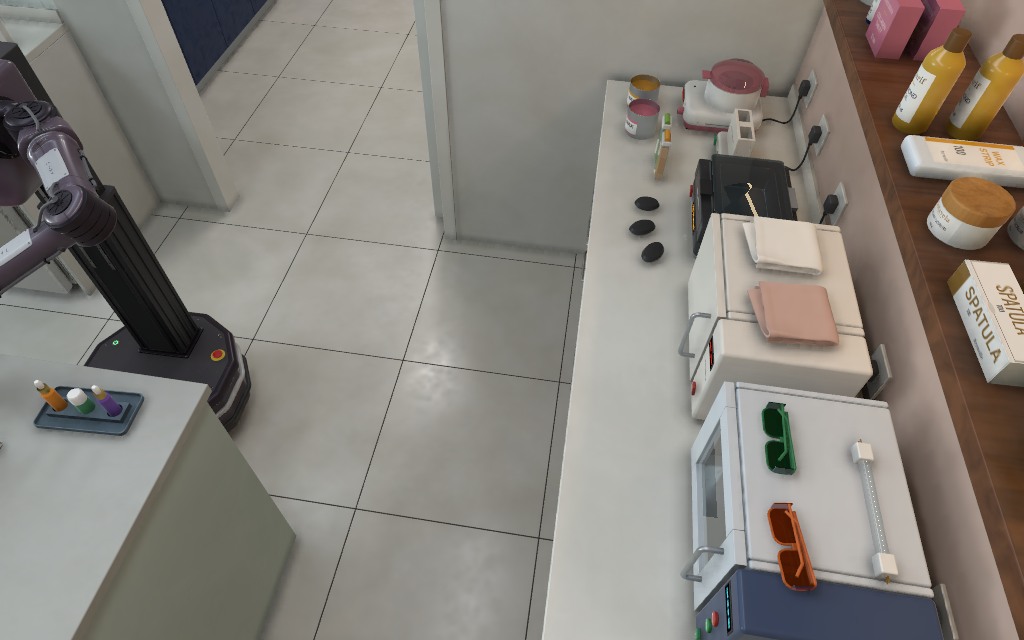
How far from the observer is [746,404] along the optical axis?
3.661ft

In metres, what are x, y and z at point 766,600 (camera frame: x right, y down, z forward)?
(0.359, 0.396, 0.915)

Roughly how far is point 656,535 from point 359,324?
173.2cm

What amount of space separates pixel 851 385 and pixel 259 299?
2.297 m

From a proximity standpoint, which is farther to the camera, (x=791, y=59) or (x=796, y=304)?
(x=791, y=59)

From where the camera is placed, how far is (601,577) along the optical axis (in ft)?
3.917

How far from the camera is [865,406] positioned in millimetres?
1118

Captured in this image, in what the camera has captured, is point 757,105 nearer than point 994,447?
No

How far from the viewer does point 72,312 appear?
2682mm

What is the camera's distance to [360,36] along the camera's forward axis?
411.3 centimetres

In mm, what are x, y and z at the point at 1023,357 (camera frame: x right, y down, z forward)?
(535, 39, 678)

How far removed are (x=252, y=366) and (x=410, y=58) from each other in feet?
7.597

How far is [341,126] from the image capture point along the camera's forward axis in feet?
11.529

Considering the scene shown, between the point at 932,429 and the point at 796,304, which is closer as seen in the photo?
the point at 932,429

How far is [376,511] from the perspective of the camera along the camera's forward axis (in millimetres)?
2173

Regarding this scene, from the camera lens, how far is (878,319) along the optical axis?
1.367 meters

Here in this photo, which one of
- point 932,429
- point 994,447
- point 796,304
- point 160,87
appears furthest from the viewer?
point 160,87

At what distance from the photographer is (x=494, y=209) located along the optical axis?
9.230 ft

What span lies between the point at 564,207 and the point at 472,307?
0.575 meters

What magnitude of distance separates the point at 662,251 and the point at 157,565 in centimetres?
137.4

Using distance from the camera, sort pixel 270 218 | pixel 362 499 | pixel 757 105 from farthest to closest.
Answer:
pixel 270 218, pixel 362 499, pixel 757 105

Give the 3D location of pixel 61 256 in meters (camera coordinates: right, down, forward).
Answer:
(-1.776, -0.250, 2.554)

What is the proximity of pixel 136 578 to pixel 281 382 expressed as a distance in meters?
1.233
